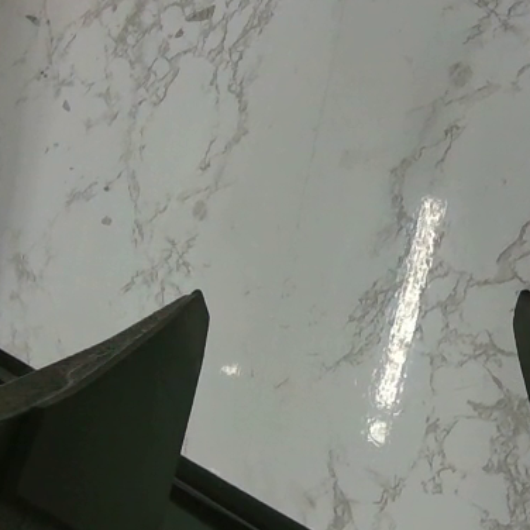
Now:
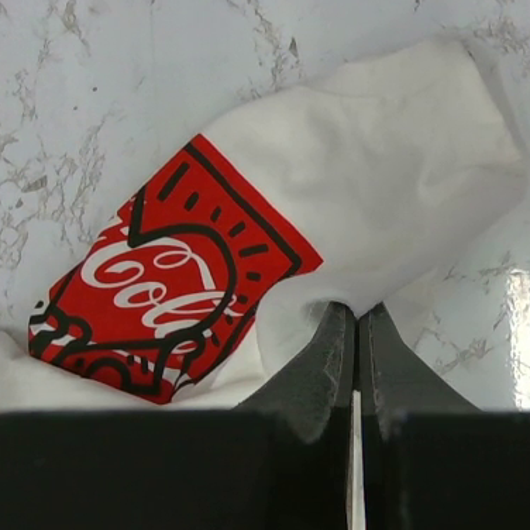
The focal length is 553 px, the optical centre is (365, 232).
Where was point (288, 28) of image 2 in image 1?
out of view
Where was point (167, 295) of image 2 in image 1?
moved
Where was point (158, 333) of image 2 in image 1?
moved
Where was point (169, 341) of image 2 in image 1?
moved
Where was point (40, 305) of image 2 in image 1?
moved
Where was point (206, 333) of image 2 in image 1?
moved
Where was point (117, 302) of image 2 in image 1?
moved
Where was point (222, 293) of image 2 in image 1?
moved
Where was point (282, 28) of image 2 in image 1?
out of view
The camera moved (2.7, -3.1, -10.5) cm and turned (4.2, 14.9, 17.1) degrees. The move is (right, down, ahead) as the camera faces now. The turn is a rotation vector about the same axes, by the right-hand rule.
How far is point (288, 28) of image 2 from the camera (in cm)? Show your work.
Same point in image 1: out of view, so can't triangulate
Depth by eye ≈ 40.1 cm
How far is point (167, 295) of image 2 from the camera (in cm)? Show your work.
Same point in image 1: it moved, so can't triangulate
Depth by eye ≈ 39.9 cm
